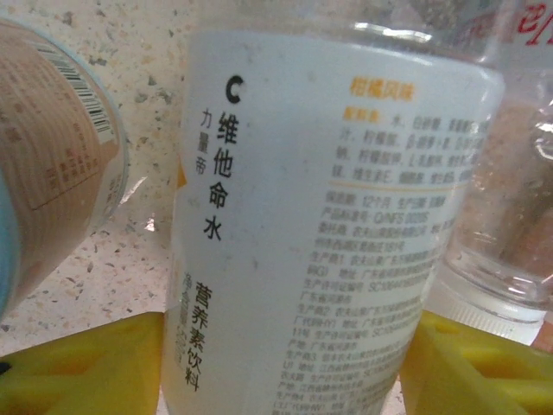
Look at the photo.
Aligning with the copper-brown bottle @ (52, 165). Lateral correction? Vertical correction? Reply in plain English. To face the copper-brown bottle @ (52, 165) head-on, the hand should translate 4.6 centimeters to the left and 5.0 centimeters up.
End effector frame, image vertical: up or down toward the white-labelled bottle @ (337, 217)? Reply in plain English. In the wrist camera image, pointing straight at the white-labelled bottle @ (337, 217) requires the gripper to move up.
how far away is the copper-brown bottle @ (52, 165) from the camera in this shot
Reply in plain English. The z-distance from the camera to the copper-brown bottle @ (52, 165) is 6.7 centimeters.
